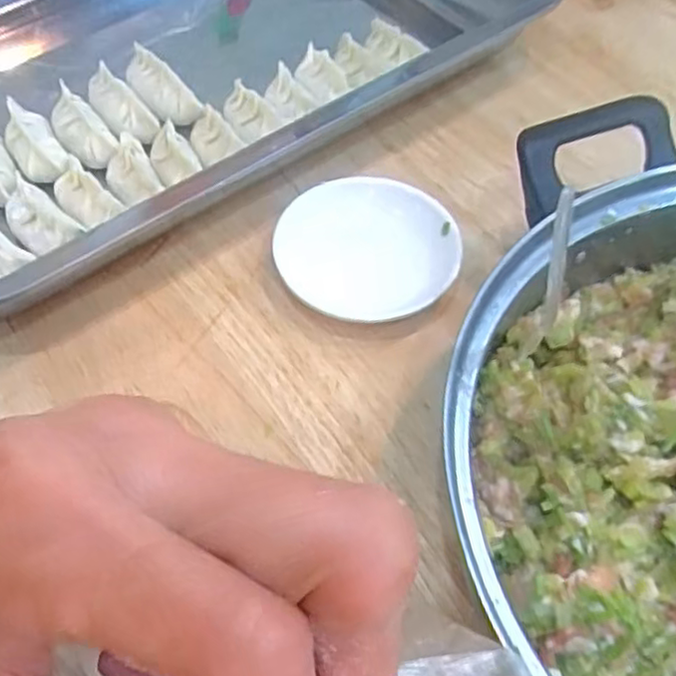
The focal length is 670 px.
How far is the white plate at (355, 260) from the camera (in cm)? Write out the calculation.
Edge pixels: (271, 250), (463, 250)
Real size ≈ 9.3 cm
Apparent size = 463 - 271 = 192 px
Distance = focal length · real size / apparent size = 670 · 9.3 / 192 = 32.5 cm
